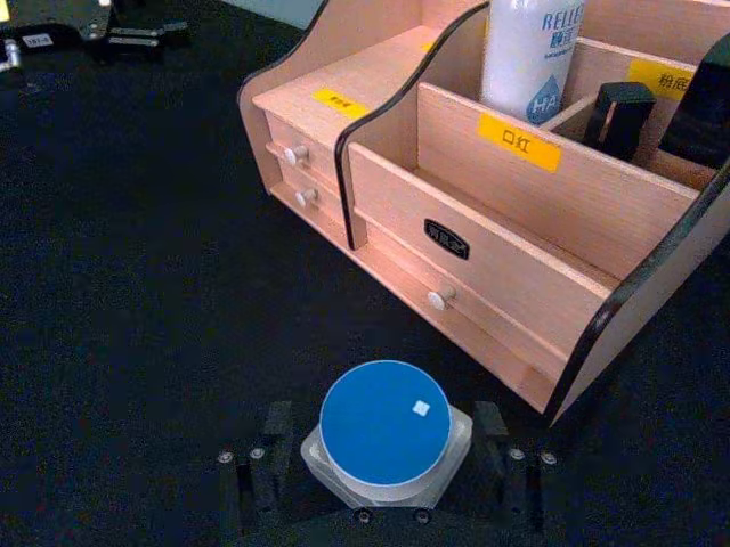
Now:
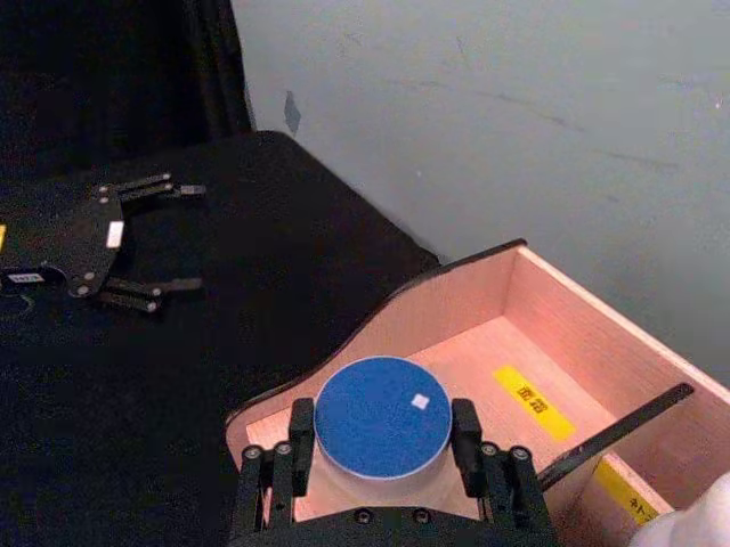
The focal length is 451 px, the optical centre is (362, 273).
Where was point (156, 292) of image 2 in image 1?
[154, 34]
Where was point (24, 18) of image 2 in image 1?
out of view
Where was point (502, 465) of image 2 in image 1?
on the gripper
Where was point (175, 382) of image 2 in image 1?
[174, 153]
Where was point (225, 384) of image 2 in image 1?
[217, 146]
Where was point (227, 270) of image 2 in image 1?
[189, 88]
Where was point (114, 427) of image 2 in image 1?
[136, 183]
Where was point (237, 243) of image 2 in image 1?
[191, 71]
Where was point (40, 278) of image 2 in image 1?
[49, 41]
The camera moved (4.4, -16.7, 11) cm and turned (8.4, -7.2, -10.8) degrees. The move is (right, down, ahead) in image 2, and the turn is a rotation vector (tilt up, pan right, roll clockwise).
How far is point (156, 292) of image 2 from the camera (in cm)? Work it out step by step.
Match in image 1: (154, 34)
Lens distortion: small
With the camera's turn undone = (154, 34) rotated by (-8.4, 7.2, 10.8) degrees = (267, 95)
Disparity in y = 95 - 292 = -197 px
Pixels from centre = 95 - 273 = -178 px
Depth = (focal length * move down - pixels from centre * move ahead) / disparity = (451 * (-16.7) - (-178) * 11) / (-197) = (-7531.7 - (-1958)) / (-197) = -5573.7 / (-197) = 28.3 cm
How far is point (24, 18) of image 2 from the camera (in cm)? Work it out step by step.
Match in image 1: out of view, so can't triangulate
Estimated depth ≈ 65.2 cm
